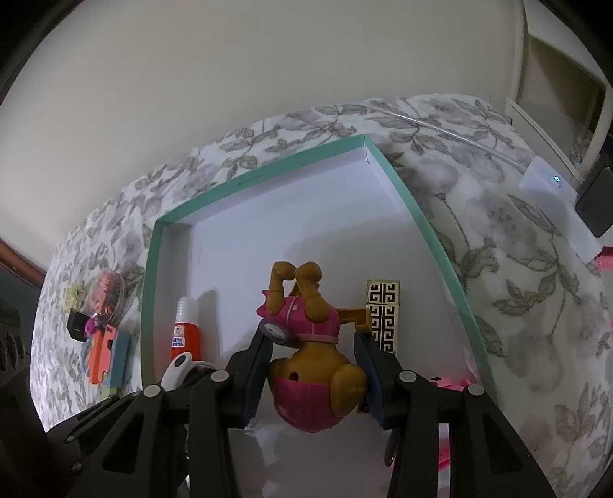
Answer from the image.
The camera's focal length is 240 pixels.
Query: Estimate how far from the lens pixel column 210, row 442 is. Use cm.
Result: The depth is 4.7 centimeters.
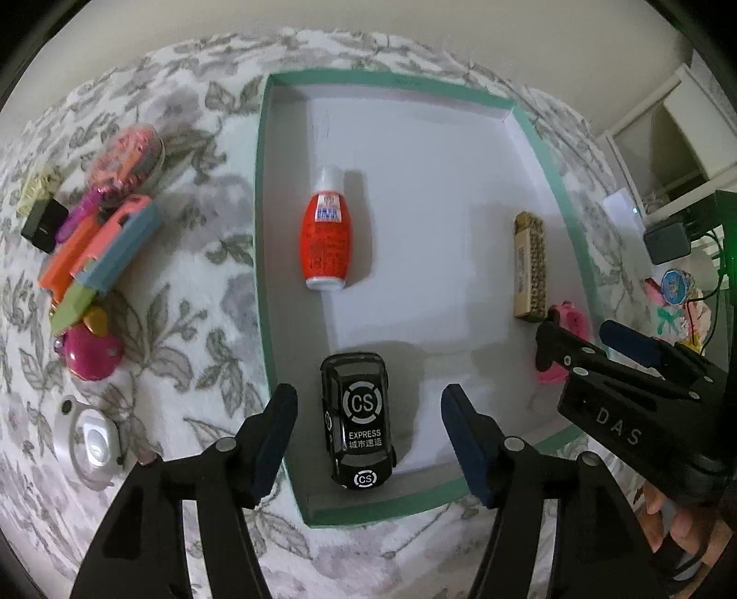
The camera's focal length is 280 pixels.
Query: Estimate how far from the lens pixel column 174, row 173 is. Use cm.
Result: The depth is 15.1 centimeters.
